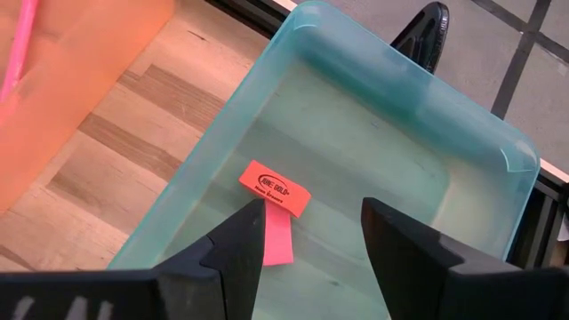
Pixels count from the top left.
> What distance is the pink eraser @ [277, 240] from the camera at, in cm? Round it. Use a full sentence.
Relative to the camera, the pink eraser @ [277, 240] sits at a depth of 20cm.
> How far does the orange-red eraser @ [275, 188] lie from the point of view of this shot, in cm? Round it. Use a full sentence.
The camera is separated from the orange-red eraser @ [275, 188] by 21cm.
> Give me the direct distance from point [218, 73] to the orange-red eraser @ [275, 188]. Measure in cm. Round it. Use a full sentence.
The distance from point [218, 73] to the orange-red eraser @ [275, 188] is 10cm.
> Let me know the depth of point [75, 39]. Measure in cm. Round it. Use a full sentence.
Point [75, 39] is at a depth of 15cm.
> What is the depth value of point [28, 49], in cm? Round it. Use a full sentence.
Point [28, 49] sits 21cm from the camera.
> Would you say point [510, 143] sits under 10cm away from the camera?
no
